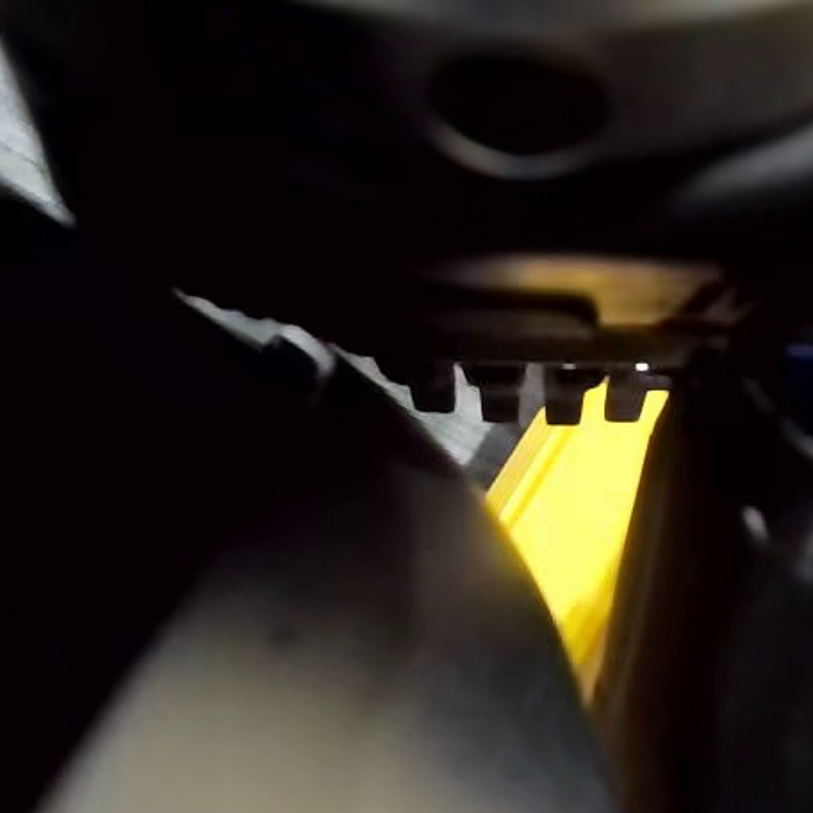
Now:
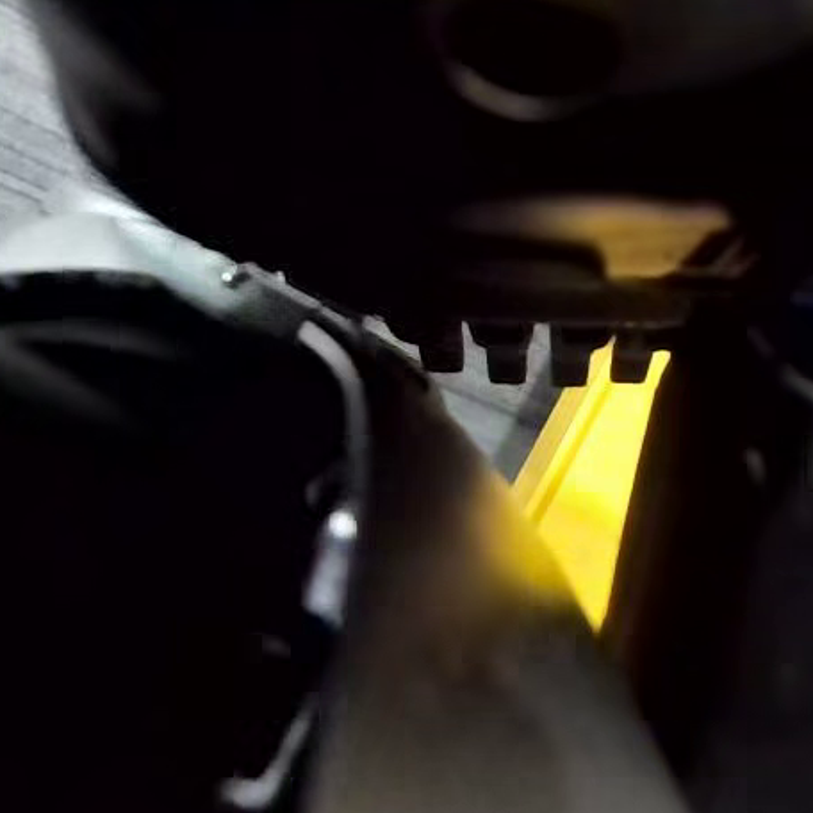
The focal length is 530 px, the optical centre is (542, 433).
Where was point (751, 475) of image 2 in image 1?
on the gripper
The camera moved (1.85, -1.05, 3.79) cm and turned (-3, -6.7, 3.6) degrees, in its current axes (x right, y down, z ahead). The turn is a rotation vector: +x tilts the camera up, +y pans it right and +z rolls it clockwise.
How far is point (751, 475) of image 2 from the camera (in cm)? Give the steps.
In image 1: it moves with the camera, so can't triangulate
Depth by eye ≈ 5.4 cm
